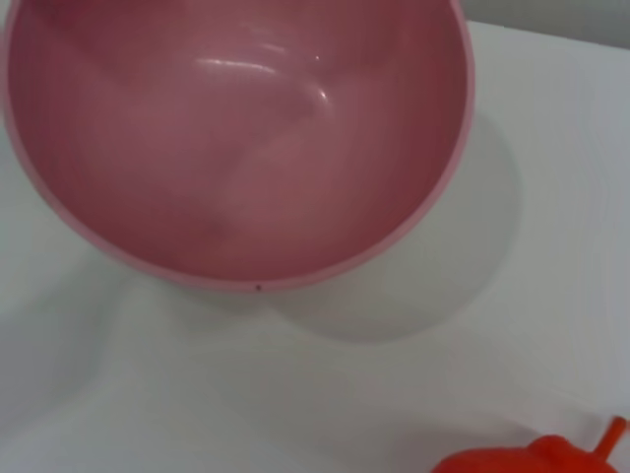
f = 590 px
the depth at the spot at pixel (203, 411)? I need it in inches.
9.8 in
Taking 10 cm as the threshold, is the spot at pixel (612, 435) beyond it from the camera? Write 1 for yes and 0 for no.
1
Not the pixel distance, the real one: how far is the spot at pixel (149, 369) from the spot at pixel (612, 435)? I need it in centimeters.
18.8 cm
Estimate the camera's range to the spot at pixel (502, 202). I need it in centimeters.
28.9 cm
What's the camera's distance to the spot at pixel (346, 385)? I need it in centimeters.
24.7 cm
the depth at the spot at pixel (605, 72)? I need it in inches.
13.0 in
